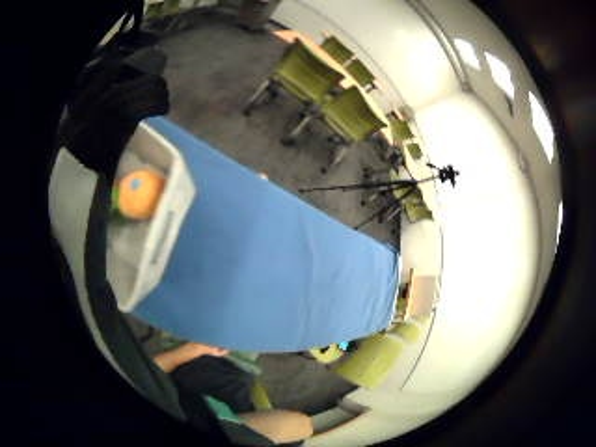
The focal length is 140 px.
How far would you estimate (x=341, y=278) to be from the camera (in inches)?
18.84

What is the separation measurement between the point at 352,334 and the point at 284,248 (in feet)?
1.71

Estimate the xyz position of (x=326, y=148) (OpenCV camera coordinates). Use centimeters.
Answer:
(32.1, -89.0, 173.4)

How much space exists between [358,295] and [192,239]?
616 millimetres

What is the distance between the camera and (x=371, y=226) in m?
2.03

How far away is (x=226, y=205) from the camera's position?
29.6 centimetres

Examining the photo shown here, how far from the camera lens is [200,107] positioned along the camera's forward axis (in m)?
0.91

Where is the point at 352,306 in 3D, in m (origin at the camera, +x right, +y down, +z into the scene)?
(0.203, 0.369, 0.485)

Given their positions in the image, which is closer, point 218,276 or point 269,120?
point 218,276

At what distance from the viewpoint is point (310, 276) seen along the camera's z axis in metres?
0.40

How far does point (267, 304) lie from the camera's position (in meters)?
0.31

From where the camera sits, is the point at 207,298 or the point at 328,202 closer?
the point at 207,298

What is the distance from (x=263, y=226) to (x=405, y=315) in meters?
1.50

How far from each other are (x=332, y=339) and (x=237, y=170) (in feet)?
2.13

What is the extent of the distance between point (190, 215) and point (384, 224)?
2.66 m

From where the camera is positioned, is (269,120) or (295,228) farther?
(269,120)

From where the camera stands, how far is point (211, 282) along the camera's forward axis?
246 mm

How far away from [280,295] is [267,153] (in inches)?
48.95

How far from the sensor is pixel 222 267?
267 mm

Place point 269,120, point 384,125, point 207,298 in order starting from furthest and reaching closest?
1. point 269,120
2. point 384,125
3. point 207,298

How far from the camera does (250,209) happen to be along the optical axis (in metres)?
0.33

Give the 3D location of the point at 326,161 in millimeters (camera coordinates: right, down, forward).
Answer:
(304, -680, 1681)

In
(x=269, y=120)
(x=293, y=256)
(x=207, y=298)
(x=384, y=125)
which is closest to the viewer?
(x=207, y=298)
